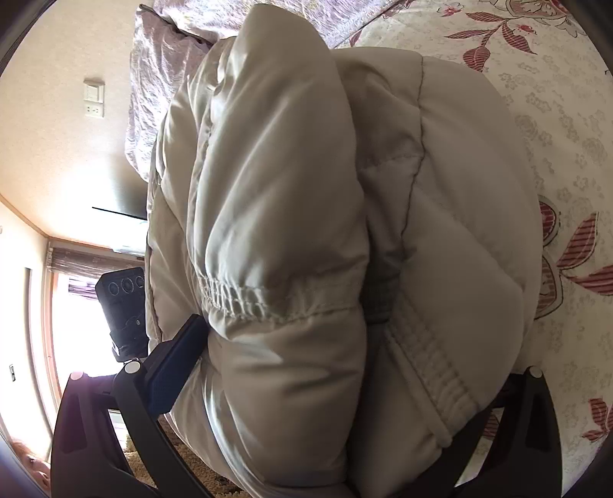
(1) Compute the depth of point (166, 85) in camera coordinates.
[A] 103.7 cm [B] 17.1 cm [C] 31.2 cm [D] 56.9 cm
Solution: [C] 31.2 cm
(2) If you stretched a string from point (140, 161) straight to point (174, 71), how long would it be?
[A] 393.0 cm [B] 186.0 cm [C] 41.6 cm [D] 88.0 cm
Solution: [C] 41.6 cm
(3) please estimate depth for point (128, 212)
[A] 60.2 cm [B] 96.9 cm [C] 37.4 cm
Solution: [B] 96.9 cm
(4) Could you tell me how far apart point (166, 85) and point (146, 176) really are?
[A] 23.7 cm [B] 48.5 cm
Solution: [B] 48.5 cm
(5) Estimate the distance that separates point (150, 150) and point (128, 212).
[A] 66.0 cm [B] 46.9 cm
Solution: [A] 66.0 cm
